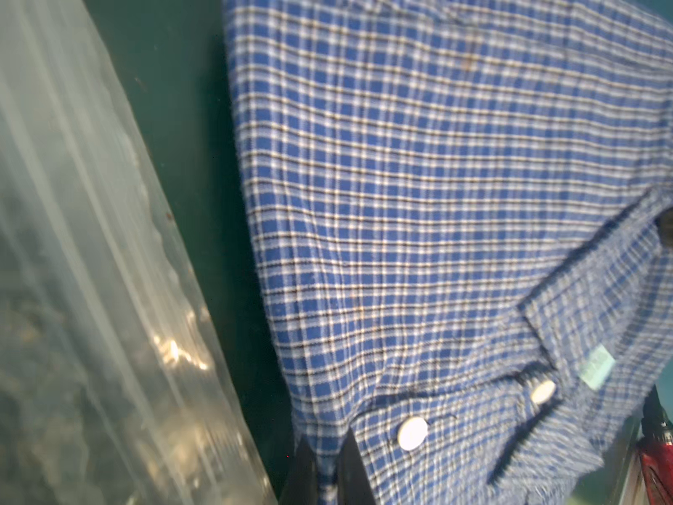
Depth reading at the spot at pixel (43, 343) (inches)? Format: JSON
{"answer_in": 2.5}

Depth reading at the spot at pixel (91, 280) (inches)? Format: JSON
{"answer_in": 2.7}

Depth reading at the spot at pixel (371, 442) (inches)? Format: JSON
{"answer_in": 4.4}

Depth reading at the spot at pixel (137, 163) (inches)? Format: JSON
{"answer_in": 3.0}

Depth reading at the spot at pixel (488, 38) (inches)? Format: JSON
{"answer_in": 4.0}

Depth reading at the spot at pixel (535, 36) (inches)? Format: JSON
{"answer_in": 4.4}

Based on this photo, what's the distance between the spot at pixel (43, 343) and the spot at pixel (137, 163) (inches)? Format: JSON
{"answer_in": 1.9}

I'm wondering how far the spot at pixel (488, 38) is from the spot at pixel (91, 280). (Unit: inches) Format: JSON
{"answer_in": 5.6}

